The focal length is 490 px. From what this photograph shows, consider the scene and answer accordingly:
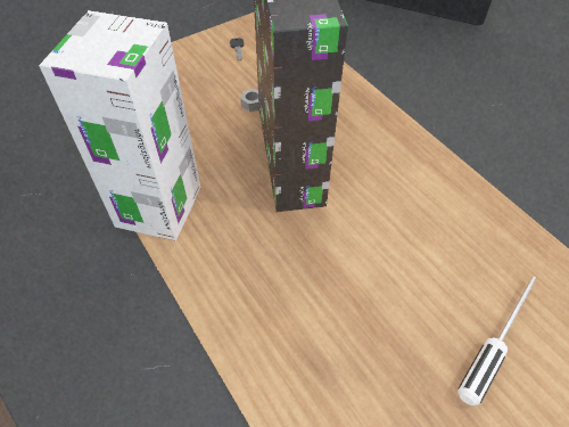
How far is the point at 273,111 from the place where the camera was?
418 mm

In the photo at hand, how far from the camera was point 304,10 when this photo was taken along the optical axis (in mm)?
367

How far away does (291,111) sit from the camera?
0.413 metres

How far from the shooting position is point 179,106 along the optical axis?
1.436 feet

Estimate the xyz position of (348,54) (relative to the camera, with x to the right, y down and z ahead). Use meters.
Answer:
(0.089, -0.222, 0.692)

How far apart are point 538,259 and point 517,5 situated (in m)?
0.471

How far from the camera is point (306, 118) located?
42.2 cm

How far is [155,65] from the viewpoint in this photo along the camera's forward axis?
0.377 m

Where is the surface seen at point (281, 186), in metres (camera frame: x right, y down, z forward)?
(-0.003, -0.027, 0.489)

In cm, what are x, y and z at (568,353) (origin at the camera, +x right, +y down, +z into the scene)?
(24.6, 12.1, 43.2)

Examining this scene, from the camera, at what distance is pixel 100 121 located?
0.381 metres

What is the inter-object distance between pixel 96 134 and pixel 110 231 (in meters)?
0.144

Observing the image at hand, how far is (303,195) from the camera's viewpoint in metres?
0.505

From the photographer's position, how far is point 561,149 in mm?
582
